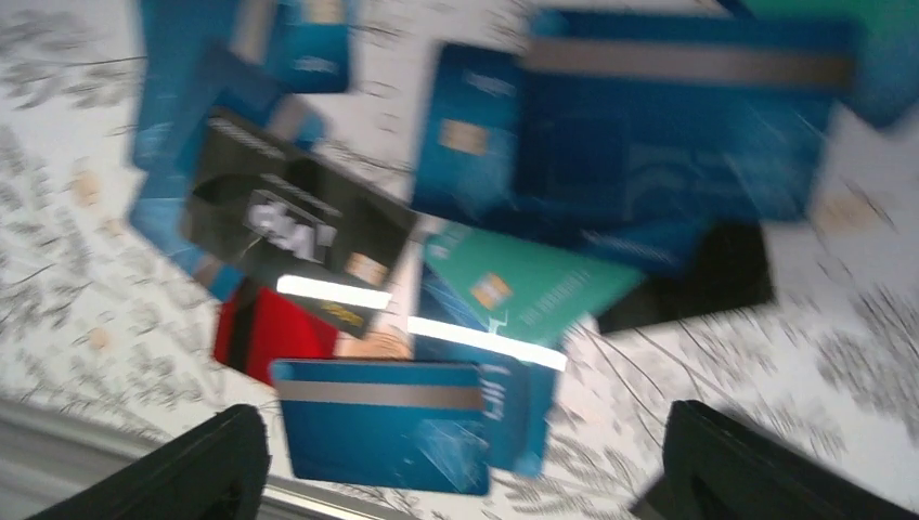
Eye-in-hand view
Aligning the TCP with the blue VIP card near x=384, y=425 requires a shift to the left.
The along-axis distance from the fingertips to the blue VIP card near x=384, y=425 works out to 6 cm.
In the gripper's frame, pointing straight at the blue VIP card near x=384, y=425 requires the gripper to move down.
